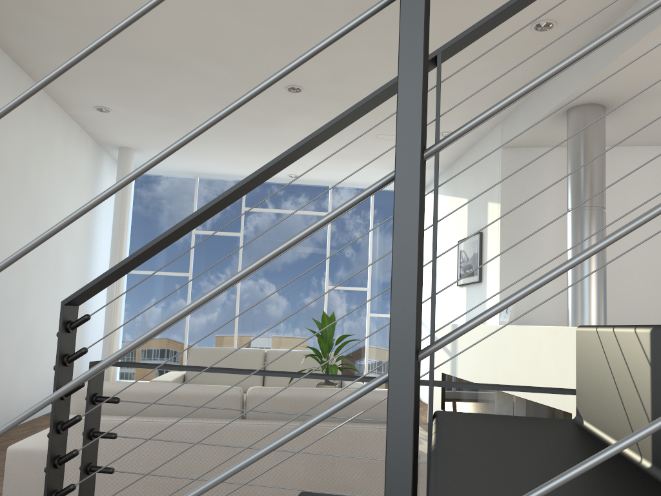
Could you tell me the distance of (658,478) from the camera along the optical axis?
611mm

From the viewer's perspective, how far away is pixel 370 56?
342 centimetres

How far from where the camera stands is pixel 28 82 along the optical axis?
12.9 feet

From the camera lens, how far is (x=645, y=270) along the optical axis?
411 cm

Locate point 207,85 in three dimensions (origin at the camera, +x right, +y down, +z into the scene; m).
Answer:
(-0.85, -1.22, 3.95)

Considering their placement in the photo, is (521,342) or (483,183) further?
(483,183)

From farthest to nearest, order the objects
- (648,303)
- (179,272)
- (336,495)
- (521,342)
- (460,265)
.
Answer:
(179,272) → (460,265) → (648,303) → (521,342) → (336,495)

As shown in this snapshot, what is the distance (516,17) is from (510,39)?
221mm

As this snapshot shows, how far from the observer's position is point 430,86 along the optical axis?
3.81 meters

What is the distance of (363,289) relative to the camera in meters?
6.65

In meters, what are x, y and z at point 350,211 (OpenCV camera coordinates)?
(0.24, -0.61, 6.75)

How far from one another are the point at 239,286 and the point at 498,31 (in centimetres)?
423

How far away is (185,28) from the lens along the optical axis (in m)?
3.18

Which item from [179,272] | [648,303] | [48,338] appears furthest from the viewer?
[179,272]

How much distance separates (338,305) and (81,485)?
544 centimetres

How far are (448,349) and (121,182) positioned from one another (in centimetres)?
438

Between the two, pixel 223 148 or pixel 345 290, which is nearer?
pixel 223 148

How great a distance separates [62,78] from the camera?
12.9 feet

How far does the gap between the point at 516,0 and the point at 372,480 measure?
162cm

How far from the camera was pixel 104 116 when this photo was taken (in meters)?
4.67

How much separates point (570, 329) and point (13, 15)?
3.32 m

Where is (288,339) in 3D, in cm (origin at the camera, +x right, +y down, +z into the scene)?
(-48, 87, 653)

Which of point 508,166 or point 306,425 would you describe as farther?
point 508,166
